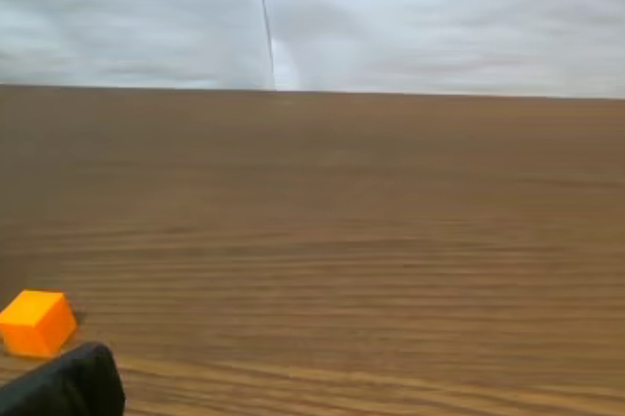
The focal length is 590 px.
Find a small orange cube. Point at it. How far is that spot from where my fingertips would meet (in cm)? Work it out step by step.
Where the fingertips would meet: at (402, 380), depth ≈ 9.9 cm
Small orange cube: at (36, 325), depth ≈ 32.1 cm
Forward = object depth - fingertip depth = 32.1 - 9.9 = 22.2 cm
Right of the fingertips ≈ -20.1 cm
Down from the fingertips ≈ 3.9 cm
Total distance = √(forward² + right² + down²) = √(22.2² + (-20.1)² + 3.9²) = 30.2 cm
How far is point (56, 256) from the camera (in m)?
0.412
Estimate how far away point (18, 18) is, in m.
0.653
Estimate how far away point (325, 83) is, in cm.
65.0
